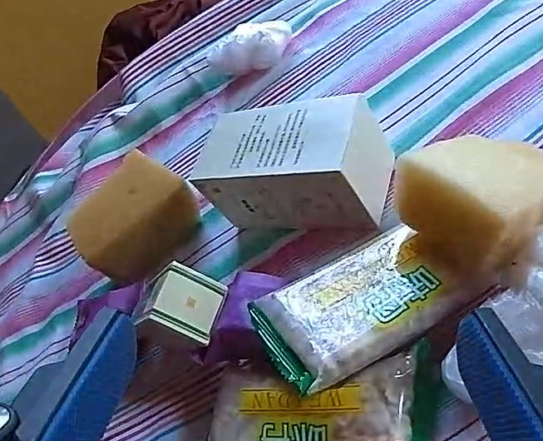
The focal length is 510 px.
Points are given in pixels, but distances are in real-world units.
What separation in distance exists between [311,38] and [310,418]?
11.75 inches

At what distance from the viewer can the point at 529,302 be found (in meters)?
0.161

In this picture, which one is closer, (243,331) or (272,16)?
(243,331)

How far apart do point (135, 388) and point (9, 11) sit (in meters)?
0.830

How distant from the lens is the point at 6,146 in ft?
3.151

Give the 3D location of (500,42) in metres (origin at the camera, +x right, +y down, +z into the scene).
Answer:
(0.144, -0.110, 0.284)

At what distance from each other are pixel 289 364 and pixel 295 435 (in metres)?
0.030

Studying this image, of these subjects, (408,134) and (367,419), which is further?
(408,134)

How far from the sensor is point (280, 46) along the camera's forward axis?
0.383 m

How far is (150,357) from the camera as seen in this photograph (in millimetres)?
297

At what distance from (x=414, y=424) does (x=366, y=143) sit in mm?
138

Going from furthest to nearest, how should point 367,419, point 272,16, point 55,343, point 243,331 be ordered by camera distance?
point 272,16 > point 55,343 > point 243,331 > point 367,419

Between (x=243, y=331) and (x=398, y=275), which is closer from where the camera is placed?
(x=398, y=275)

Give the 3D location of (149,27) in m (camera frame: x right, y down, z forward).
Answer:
(-0.164, -0.252, 0.629)

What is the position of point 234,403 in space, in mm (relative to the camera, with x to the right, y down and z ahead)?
(-17, 83, 222)

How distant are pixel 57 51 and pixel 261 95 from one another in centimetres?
67.1

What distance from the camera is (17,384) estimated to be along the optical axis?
34.4cm

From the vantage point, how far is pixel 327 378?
0.610 feet

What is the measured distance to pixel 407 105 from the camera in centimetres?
30.1

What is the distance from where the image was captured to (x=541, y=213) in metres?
0.175

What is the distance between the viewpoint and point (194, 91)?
0.425m

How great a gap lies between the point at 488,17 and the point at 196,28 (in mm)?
271

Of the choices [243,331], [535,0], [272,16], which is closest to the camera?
[243,331]
